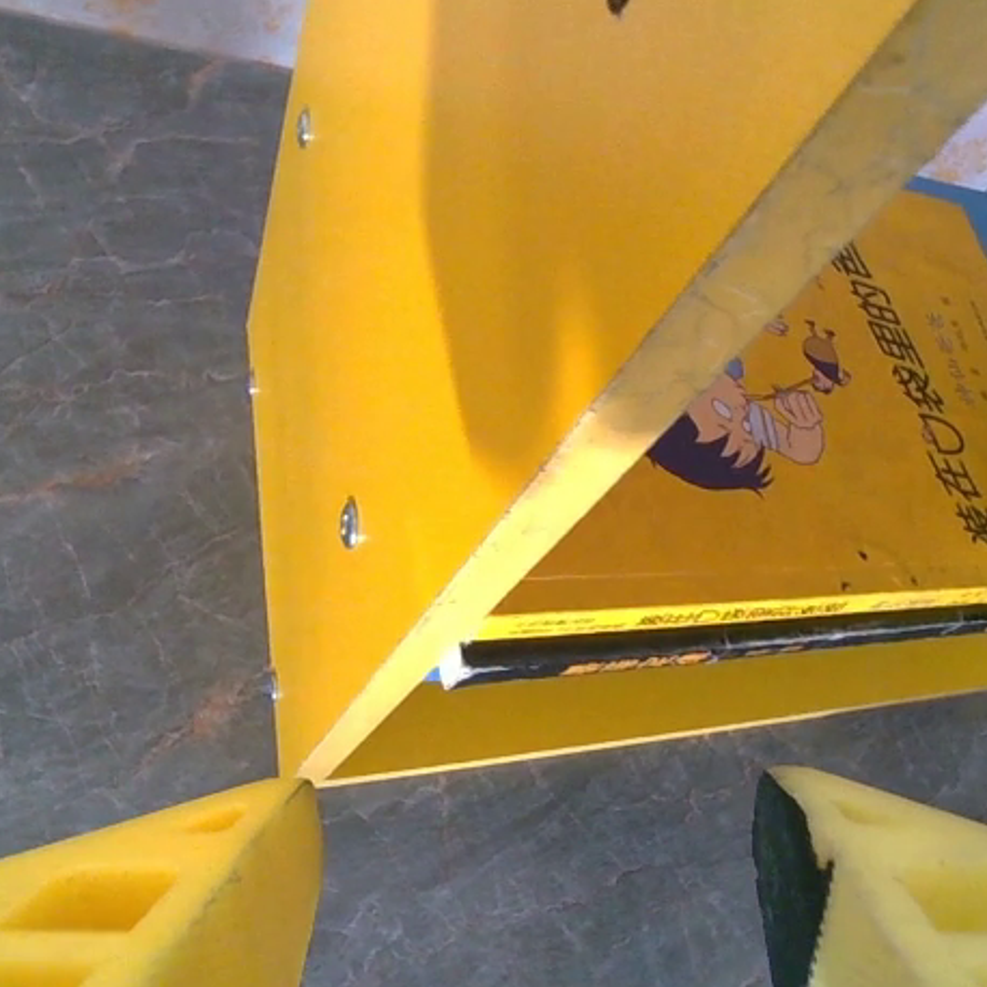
Q: Does the end effector need a leftward or rightward shift to align with the yellow book?
A: Right.
Q: The yellow book: how far in front of the fingers, along the direction the hand points?
A: About 12.8 centimeters.
